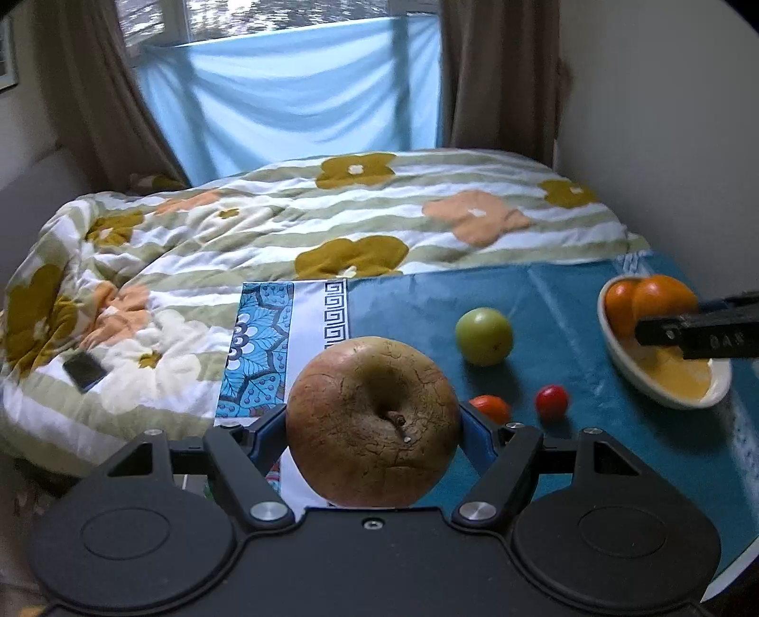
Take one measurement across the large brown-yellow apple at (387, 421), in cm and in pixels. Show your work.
Physical size ≈ 6.2 cm
Edge pixels: (285, 421), (459, 421)
Apparent size = 459 − 285 = 174 px
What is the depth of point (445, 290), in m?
0.40
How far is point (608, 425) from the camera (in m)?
0.26
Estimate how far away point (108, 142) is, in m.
1.07
